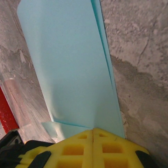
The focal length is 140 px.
What is the distance between the camera and point 117,46? A rough figure will do. Tell me briefly. 61 mm.
how far away is the red-tipped stick at 1,106 from the camera in this shot
A rough figure will do. Answer in a sentence. The depth is 464 mm.
Need to know the nearer one: point 14,66 or the paper at 70,66. Answer in a sentence. The nearer one is the paper at 70,66.
From where this photo was taken, how far away is point 58,120? A rough figure will do. Tell me briefly. Estimated at 142 mm.
Do you think point 101,29 or point 28,19 is closer to the camera? Answer in a sentence. Point 101,29 is nearer.
